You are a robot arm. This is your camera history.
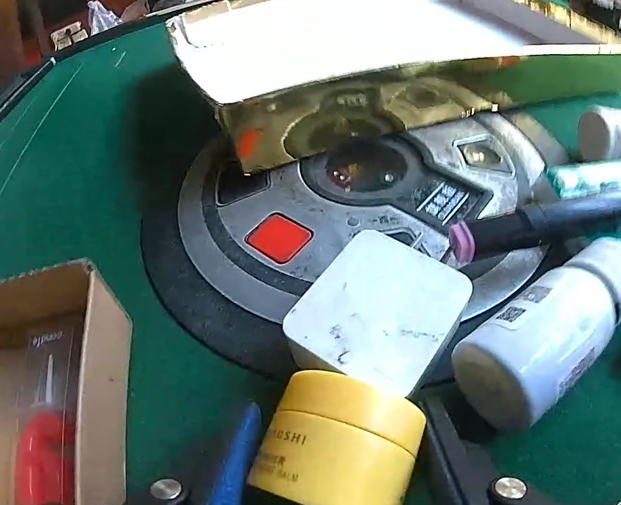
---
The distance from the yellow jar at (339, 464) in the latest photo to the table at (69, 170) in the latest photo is 26.2 cm.
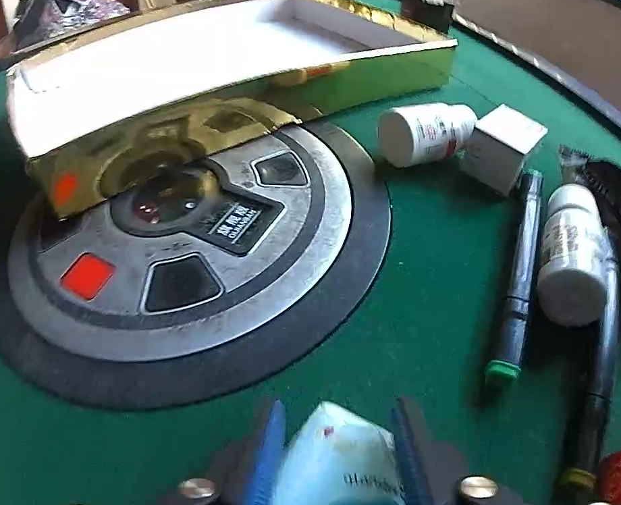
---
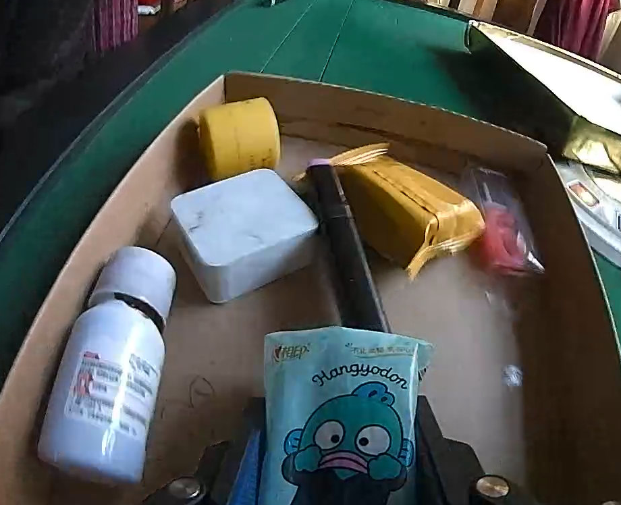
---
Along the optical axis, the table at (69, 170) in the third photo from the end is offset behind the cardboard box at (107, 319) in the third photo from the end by 11.6 cm.
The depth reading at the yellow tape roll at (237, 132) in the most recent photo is 18.3 cm.
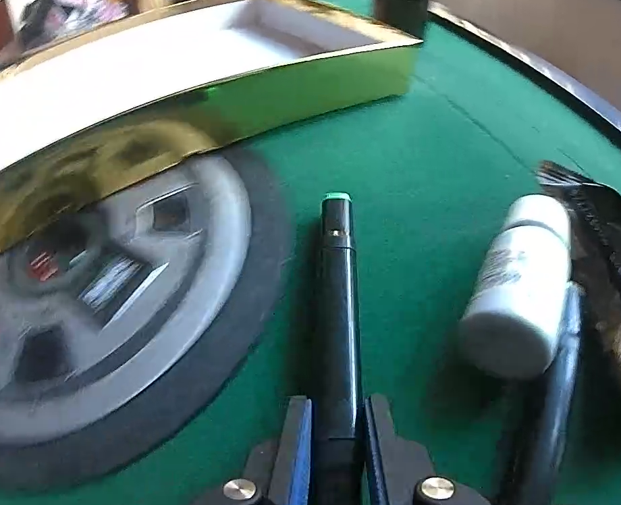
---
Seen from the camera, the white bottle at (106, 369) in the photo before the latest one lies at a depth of 10.6 cm.
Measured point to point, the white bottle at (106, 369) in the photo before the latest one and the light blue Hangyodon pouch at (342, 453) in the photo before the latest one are 7.0 cm apart.
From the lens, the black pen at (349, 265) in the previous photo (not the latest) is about 15.1 cm away.
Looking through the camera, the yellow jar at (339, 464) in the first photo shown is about 8.3 cm away.
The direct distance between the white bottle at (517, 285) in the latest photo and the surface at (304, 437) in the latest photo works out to 8.0 cm.
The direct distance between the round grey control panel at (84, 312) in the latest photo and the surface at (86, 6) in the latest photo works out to 170.5 cm.
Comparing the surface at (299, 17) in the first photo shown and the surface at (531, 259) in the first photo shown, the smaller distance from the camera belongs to the surface at (531, 259) in the first photo shown.
